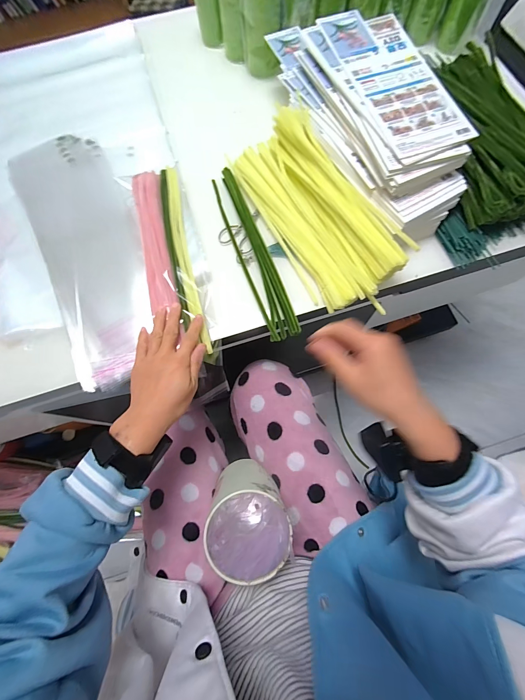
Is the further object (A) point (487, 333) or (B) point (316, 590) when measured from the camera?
(A) point (487, 333)

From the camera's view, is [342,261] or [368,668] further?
[342,261]

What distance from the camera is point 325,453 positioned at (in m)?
0.456

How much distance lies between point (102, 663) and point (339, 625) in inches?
8.63

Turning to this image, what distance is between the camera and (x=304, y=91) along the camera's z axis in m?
0.478

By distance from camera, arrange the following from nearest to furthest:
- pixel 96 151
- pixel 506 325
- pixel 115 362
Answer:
pixel 115 362
pixel 96 151
pixel 506 325

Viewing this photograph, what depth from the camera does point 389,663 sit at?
0.240m

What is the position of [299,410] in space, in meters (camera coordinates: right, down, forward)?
(0.058, 0.095, 0.478)

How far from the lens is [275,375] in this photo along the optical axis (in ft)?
1.648

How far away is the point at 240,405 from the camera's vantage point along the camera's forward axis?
1.665 feet

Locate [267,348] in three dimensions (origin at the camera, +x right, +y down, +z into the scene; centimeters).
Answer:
(1.3, -0.3, 73.4)

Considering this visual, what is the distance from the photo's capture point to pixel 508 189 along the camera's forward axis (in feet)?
1.362

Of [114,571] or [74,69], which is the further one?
[114,571]

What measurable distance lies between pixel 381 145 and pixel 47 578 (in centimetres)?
58.9

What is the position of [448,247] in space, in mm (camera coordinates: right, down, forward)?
(279, -152, 455)

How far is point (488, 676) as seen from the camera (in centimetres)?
20.0

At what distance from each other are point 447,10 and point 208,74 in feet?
1.547

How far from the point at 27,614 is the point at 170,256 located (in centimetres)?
40.0

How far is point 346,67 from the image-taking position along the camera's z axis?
0.432m

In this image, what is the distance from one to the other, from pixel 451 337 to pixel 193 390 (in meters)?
0.926

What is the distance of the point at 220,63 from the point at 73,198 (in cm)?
43.6

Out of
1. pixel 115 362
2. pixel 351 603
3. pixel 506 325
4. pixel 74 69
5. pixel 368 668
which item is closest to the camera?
pixel 368 668

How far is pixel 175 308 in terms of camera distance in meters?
0.411
